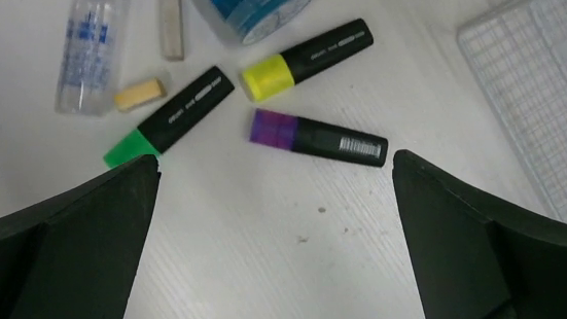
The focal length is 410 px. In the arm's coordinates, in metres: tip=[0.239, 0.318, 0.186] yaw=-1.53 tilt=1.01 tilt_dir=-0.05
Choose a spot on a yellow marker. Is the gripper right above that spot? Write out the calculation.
Yellow marker: at (308, 59)
Going straight down, the gripper lands at: (255, 162)
Offset right in the image ≈ 0.039 m
Offset up in the image ≈ 0.075 m
Image right, in the arm's axes = (cos(yaw), sin(yaw)) = (cos(-1.53), sin(-1.53)) = (0.041, -0.999)
Image up, in the arm's axes = (-sin(yaw), cos(yaw)) = (0.999, 0.041)
Move = offset right · image right + offset up · image up = 0.039 · (0.041, -0.999) + 0.075 · (0.999, 0.041) = (0.077, -0.036) m
New position = tip + move = (0.239, 0.318) + (0.077, -0.036) = (0.316, 0.282) m
Distance to move = √(0.077² + (-0.036)²) = 0.085 m
Lined up (within 0.02 m)? 0.085 ≥ 0.02, so no
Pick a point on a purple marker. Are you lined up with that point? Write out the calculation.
Purple marker: at (318, 139)
Going straight down, the gripper lands at: (255, 162)
Offset right in the image ≈ 0.046 m
Offset up in the image ≈ 0.016 m
Image right, in the arm's axes = (cos(yaw), sin(yaw)) = (cos(-1.53), sin(-1.53)) = (0.041, -0.999)
Image up, in the arm's axes = (-sin(yaw), cos(yaw)) = (0.999, 0.041)
Move = offset right · image right + offset up · image up = 0.046 · (0.041, -0.999) + 0.016 · (0.999, 0.041) = (0.018, -0.045) m
New position = tip + move = (0.239, 0.318) + (0.018, -0.045) = (0.257, 0.273) m
Distance to move = √(0.018² + (-0.045)²) = 0.048 m
Lined up (within 0.02 m)? 0.048 ≥ 0.02, so no
